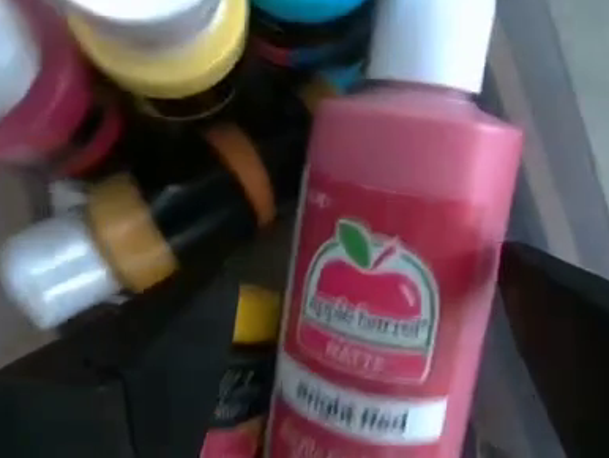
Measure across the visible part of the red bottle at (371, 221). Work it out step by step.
True size ~ 4.3 cm
Opposite edges: (299, 209), (503, 243)
Apparent size = sqrt((503 - 299)**2 + (243 - 209)**2) = 207 px
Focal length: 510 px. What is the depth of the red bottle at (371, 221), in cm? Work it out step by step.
Depth = focal length * true size / apparent size = 510 * 4.3 / 207 = 10.6 cm
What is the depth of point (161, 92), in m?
0.096
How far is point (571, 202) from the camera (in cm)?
20.2
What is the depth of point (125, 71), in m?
0.090
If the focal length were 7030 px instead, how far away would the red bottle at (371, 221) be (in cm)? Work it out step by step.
Depth = focal length * true size / apparent size = 7030 * 4.3 / 207 = 146.0 cm
